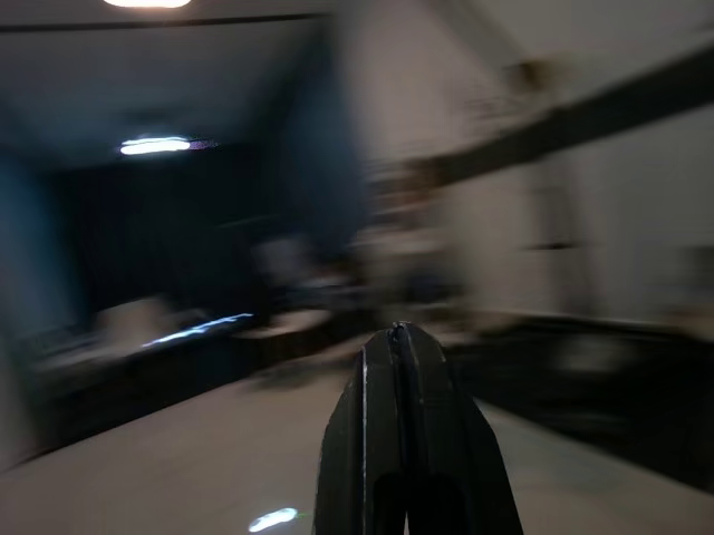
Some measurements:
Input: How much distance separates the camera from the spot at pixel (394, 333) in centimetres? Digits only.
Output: 10.4
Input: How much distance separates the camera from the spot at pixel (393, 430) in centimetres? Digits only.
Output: 7.6
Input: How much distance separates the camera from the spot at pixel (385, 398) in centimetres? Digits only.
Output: 8.3
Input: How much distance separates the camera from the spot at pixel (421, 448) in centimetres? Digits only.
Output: 7.4
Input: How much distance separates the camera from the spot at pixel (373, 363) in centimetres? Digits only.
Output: 9.2
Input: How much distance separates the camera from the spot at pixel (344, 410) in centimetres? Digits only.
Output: 8.3
